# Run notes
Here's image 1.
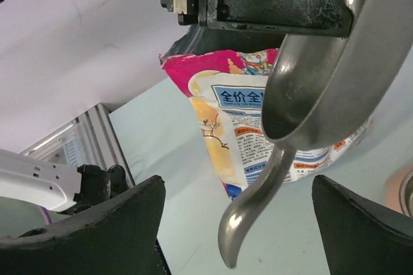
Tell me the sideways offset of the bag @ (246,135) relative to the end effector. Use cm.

1.2 cm to the right

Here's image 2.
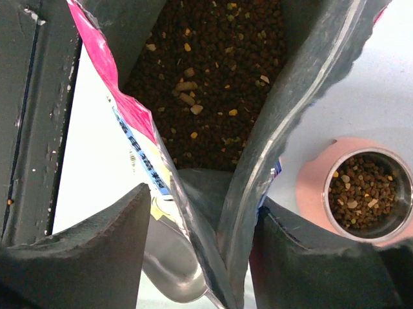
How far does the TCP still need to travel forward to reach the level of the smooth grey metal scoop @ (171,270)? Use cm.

4.5 cm

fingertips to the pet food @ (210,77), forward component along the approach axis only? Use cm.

19.9 cm

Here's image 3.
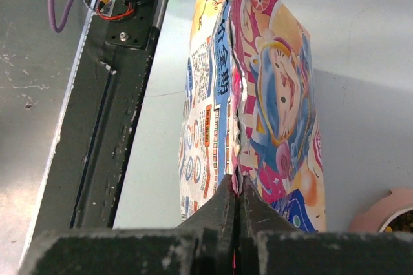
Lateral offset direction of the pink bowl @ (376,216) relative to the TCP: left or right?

right

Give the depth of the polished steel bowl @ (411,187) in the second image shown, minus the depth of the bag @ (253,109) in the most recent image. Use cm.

19.3 cm

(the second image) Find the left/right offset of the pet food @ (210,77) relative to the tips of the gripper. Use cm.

1.8 cm to the right

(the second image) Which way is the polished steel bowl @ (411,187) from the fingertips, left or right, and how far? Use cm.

29.7 cm to the right

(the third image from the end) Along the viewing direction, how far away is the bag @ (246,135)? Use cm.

39.0 cm

